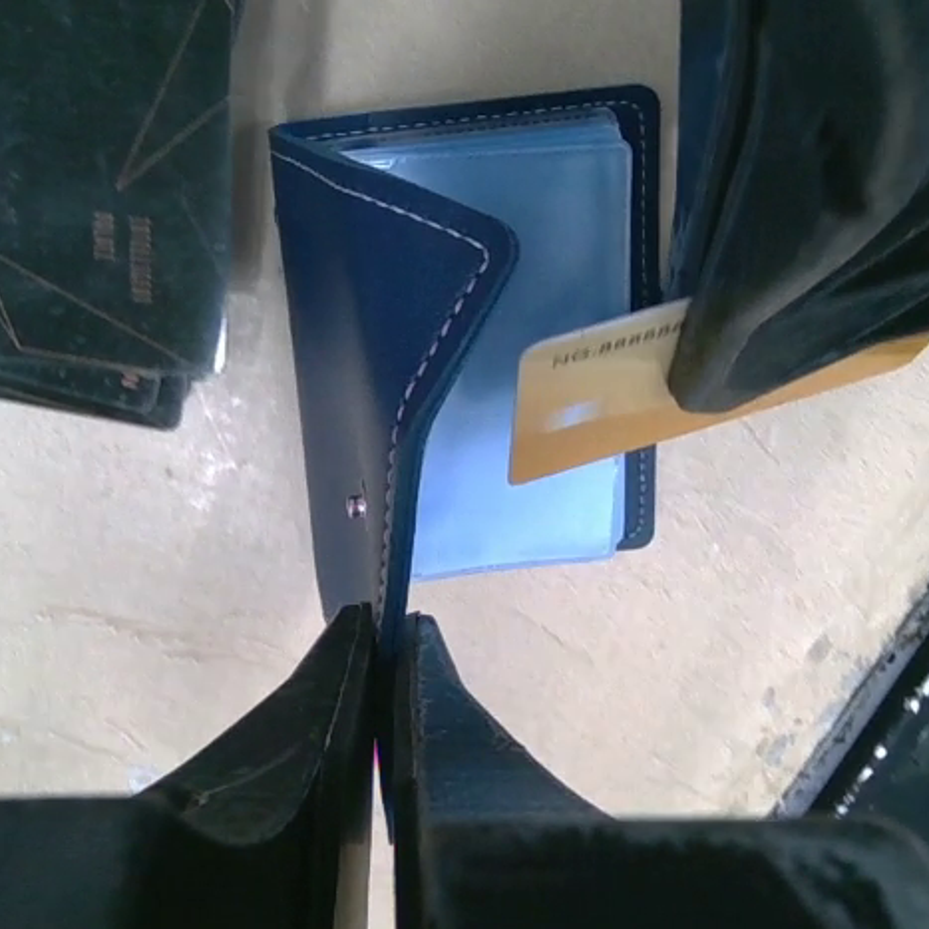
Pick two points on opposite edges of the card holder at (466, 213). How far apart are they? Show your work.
Real size: about 9.9 cm
Opposite edges: (461, 103), (510, 568)
Size in pixels = sqrt((510 - 461)^2 + (568 - 103)^2) = 468 px
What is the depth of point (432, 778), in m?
0.076
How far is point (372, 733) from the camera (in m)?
0.105
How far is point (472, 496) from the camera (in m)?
0.189
